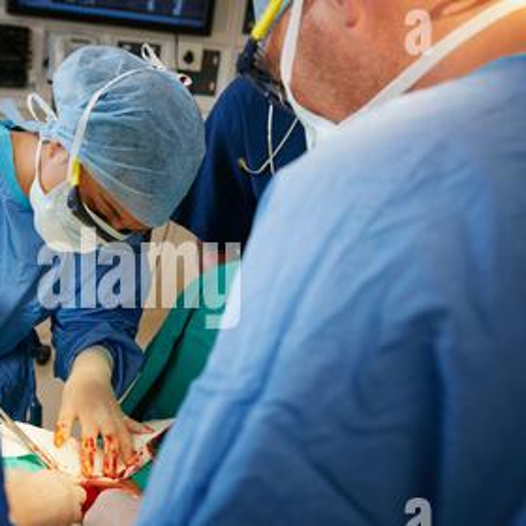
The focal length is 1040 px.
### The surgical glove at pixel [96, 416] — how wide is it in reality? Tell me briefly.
Probably around 0.3 feet.

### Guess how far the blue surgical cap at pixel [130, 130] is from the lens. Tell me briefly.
Close to 4.4 feet.

